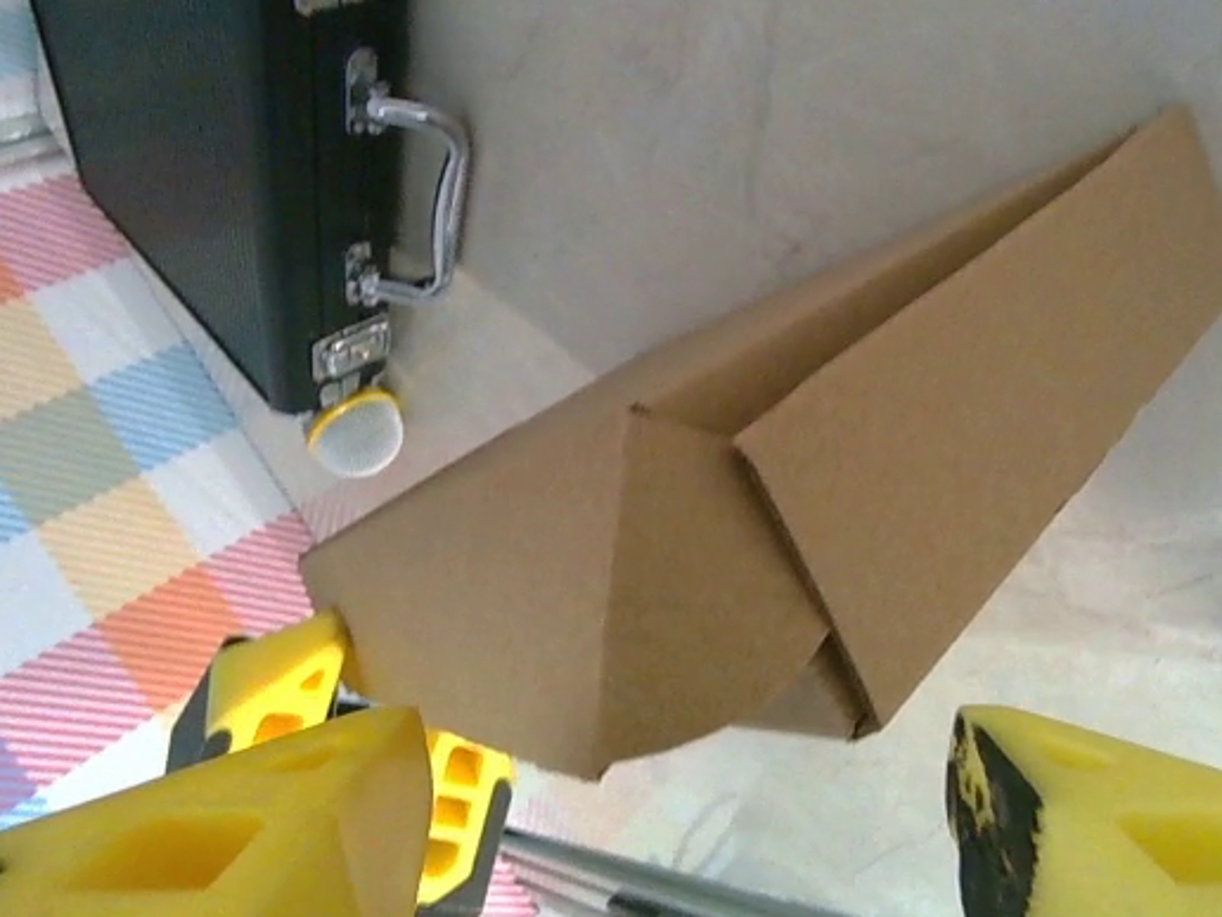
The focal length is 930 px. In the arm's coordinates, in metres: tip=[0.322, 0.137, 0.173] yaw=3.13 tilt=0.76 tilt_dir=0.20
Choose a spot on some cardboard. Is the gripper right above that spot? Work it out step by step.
Cardboard: at (747, 531)
Going straight down, the gripper lands at: (841, 605)
Error right in the image ≈ -0.010 m
Error up in the image ≈ 0.010 m
Image right, in the arm's axes = (cos(yaw), sin(yaw)) = (cos(3.13), sin(3.13)) = (-1.000, 0.012)
Image up, in the arm's axes = (-sin(yaw), cos(yaw)) = (-0.012, -1.000)
Move = error right · image right + error up · image up = -0.010 · (-1.000, 0.012) + 0.010 · (-0.012, -1.000) = (0.010, -0.010) m
New position = tip + move = (0.322, 0.137) + (0.010, -0.010) = (0.332, 0.127) m
Distance to move = √(0.010² + (-0.010)²) = 0.014 m
Lined up (within 0.02 m)? 0.014 < 0.02, so yes
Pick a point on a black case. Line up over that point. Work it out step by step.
Black case: at (200, 86)
Going straight down, the gripper lands at: (841, 605)
Error right in the image ≈ -0.322 m
Error up in the image ≈ -0.011 m, after correcting for the viewing angle (in raw pixels, the point is above the landing spot)
Image right, in the arm's axes = (cos(yaw), sin(yaw)) = (cos(3.13), sin(3.13)) = (-1.000, 0.012)
Image up, in the arm's axes = (-sin(yaw), cos(yaw)) = (-0.012, -1.000)
Move = error right · image right + error up · image up = -0.322 · (-1.000, 0.012) + (-0.011) · (-0.012, -1.000) = (0.322, 0.007) m
New position = tip + move = (0.322, 0.137) + (0.322, 0.007) = (0.644, 0.144) m
Distance to move = √(0.322² + 0.007²) = 0.322 m
Lined up already (within 0.02 m)? 0.322 ≥ 0.02, so no
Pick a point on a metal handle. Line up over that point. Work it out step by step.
Metal handle: at (375, 110)
Going straight down, the gripper lands at: (841, 605)
Error right in the image ≈ -0.268 m
Error up in the image ≈ -0.018 m, after correcting for the viewing angle (in raw pixels, the point is above the landing spot)
Image right, in the arm's axes = (cos(yaw), sin(yaw)) = (cos(3.13), sin(3.13)) = (-1.000, 0.012)
Image up, in the arm's axes = (-sin(yaw), cos(yaw)) = (-0.012, -1.000)
Move = error right · image right + error up · image up = -0.268 · (-1.000, 0.012) + (-0.018) · (-0.012, -1.000) = (0.268, 0.015) m
New position = tip + move = (0.322, 0.137) + (0.268, 0.015) = (0.590, 0.152) m
Distance to move = √(0.268² + 0.015²) = 0.268 m
Lined up already (within 0.02 m)? 0.268 ≥ 0.02, so no
